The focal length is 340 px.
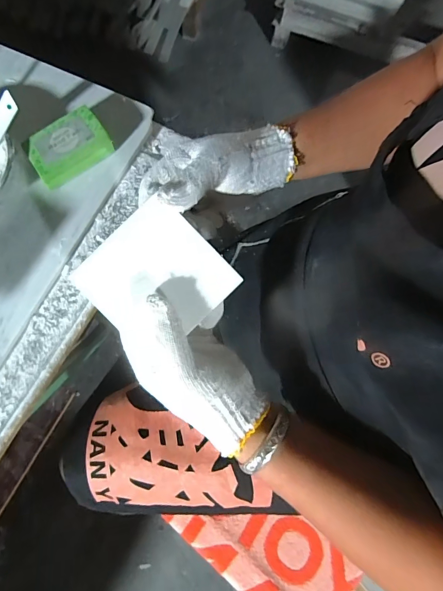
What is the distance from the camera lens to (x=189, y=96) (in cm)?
144.4

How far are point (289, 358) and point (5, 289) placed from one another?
0.317m

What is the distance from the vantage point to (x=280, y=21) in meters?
1.423

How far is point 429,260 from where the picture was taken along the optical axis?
0.199m

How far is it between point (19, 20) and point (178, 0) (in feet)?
2.020

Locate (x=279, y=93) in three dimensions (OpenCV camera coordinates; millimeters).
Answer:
(232, -879, 1509)

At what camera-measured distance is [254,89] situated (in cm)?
151.3

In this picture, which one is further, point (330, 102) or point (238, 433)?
point (330, 102)

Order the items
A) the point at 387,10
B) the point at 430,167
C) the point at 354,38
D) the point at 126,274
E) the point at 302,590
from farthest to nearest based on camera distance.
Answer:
1. the point at 354,38
2. the point at 387,10
3. the point at 302,590
4. the point at 126,274
5. the point at 430,167

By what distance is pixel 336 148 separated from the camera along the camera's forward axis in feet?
1.115

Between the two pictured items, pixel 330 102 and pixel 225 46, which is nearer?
pixel 330 102

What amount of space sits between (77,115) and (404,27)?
191.6 centimetres

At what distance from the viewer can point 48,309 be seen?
35.7cm

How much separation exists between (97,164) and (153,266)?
0.209 m

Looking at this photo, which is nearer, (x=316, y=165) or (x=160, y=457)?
(x=316, y=165)

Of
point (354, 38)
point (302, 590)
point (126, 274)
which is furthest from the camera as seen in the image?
point (354, 38)

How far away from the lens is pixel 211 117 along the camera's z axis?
1.460 m

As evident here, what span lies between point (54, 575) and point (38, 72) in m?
1.278

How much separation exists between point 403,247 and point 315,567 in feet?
1.549

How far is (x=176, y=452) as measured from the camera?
39.8cm

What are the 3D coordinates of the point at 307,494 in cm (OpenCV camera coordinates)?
(5.8, 14.3, 26.6)

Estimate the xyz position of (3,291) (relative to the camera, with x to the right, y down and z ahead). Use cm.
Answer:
(-24.7, -0.5, 34.7)

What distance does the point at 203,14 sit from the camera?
158.1 centimetres
